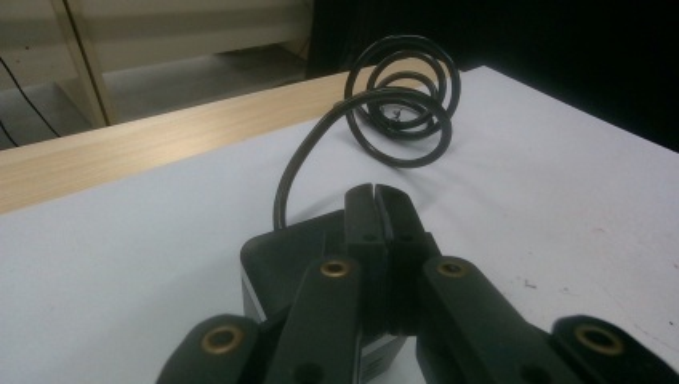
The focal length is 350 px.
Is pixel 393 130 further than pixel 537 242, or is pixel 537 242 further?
pixel 393 130

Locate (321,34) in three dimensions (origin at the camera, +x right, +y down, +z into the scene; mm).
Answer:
(-72, -608, 1334)

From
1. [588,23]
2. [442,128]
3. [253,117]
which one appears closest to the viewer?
[442,128]

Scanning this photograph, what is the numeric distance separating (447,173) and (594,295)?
13.2 centimetres

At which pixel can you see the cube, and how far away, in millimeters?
(300, 256), 139 millimeters

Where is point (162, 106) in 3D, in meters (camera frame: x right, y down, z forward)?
(-0.726, -0.353, 1.417)

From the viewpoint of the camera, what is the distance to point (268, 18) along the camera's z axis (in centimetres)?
150.3

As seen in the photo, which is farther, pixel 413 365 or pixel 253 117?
pixel 253 117

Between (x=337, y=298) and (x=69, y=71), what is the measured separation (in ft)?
4.772

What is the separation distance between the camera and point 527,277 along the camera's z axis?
8.79 inches

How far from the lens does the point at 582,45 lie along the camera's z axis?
56.3 cm

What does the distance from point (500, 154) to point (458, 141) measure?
4.1 centimetres

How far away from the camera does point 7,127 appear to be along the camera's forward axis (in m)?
1.199

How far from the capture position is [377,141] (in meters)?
0.314

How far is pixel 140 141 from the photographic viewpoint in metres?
0.299

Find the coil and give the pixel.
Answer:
[404, 103]

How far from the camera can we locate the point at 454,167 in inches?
11.89

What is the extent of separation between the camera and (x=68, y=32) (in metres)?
1.068

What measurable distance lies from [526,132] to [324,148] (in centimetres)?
22.8
